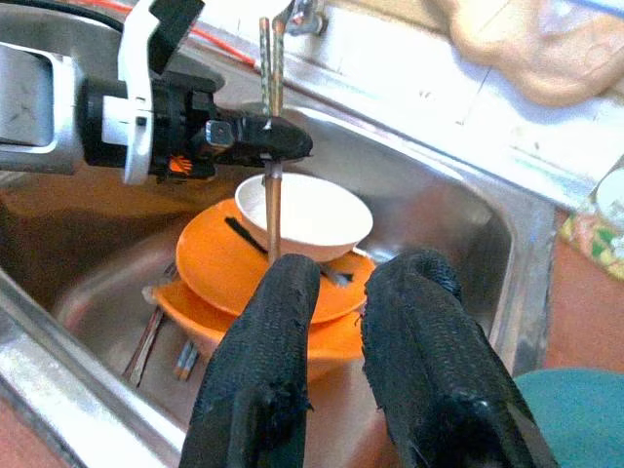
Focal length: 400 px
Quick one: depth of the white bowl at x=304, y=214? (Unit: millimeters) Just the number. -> 504
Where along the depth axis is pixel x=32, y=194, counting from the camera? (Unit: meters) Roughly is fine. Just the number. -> 0.30
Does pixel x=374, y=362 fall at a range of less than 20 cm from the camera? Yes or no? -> yes
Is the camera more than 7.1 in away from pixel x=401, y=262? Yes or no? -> no
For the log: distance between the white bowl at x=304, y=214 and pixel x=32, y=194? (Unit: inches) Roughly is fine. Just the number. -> 11
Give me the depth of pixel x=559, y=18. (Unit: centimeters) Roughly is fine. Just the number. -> 39
